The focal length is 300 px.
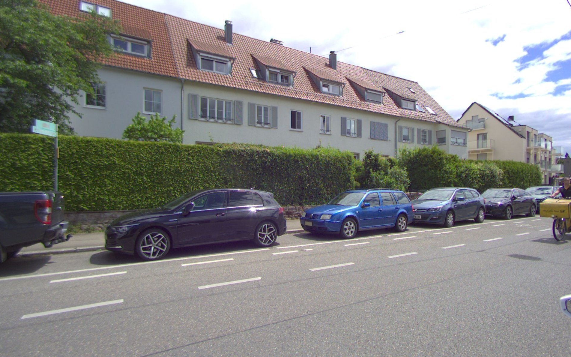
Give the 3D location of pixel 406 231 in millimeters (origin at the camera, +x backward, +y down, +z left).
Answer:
(-9757, 1677, -4008)

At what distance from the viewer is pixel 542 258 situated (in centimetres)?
596

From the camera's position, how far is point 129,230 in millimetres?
5984

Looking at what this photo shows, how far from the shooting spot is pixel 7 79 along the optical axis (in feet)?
25.5

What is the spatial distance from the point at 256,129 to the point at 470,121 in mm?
36511

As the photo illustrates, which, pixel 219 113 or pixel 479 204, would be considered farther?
pixel 219 113

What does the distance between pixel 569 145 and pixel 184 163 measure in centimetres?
4466

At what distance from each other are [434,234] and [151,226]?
8.01 meters

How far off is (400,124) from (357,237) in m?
23.1

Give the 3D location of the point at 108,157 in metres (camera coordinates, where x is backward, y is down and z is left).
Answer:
(-9.19, -0.62, 5.47)

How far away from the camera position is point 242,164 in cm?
1139

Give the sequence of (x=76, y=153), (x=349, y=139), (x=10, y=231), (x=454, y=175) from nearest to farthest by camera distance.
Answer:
(x=10, y=231), (x=76, y=153), (x=454, y=175), (x=349, y=139)

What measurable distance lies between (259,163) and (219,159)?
164 centimetres

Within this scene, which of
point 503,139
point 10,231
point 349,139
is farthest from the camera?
point 503,139

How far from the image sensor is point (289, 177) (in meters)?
12.5

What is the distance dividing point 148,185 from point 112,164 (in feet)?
3.88

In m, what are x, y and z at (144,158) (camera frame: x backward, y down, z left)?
(-9.70, -0.62, 4.60)

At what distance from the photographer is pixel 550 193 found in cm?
894

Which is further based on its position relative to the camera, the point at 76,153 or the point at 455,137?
the point at 455,137

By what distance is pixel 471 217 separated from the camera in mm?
12754

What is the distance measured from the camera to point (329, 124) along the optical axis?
80.0ft

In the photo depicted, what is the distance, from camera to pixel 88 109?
627 inches

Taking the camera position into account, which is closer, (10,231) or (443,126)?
(10,231)
